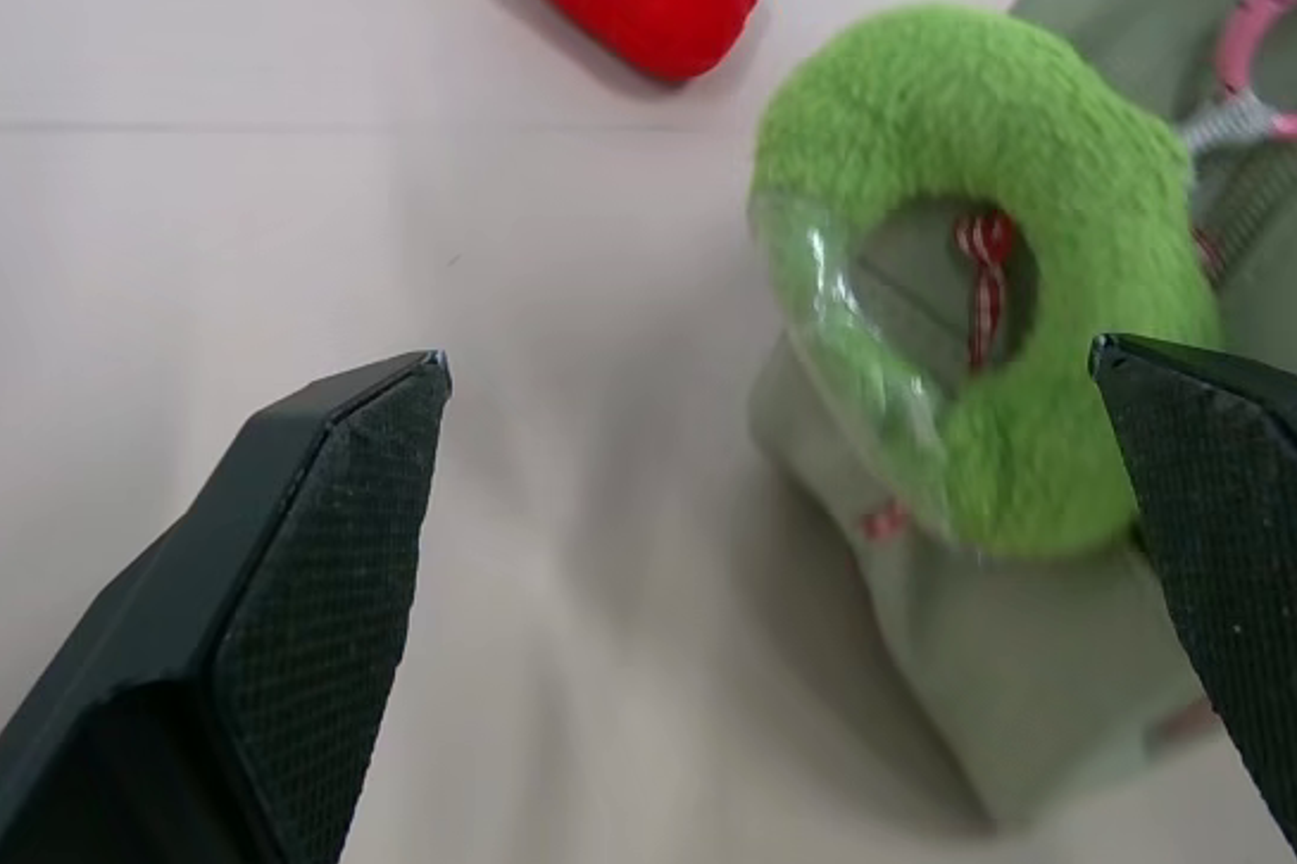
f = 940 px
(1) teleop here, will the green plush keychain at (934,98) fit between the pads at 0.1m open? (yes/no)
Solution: Yes.
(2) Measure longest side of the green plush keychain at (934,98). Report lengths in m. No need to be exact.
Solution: Around 0.08m.
